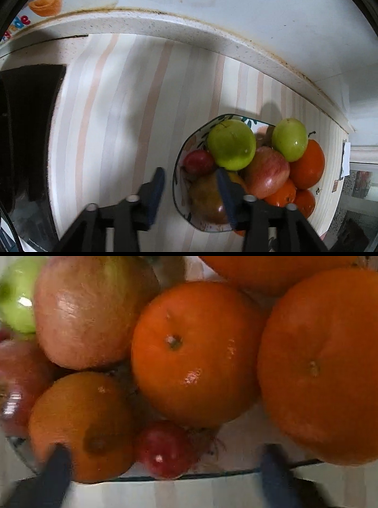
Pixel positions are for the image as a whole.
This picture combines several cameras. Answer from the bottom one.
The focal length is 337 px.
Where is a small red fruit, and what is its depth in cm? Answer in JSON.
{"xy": [166, 446], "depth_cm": 13.5}
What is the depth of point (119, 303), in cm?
14.7
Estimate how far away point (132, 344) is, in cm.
14.7
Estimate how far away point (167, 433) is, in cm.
13.7
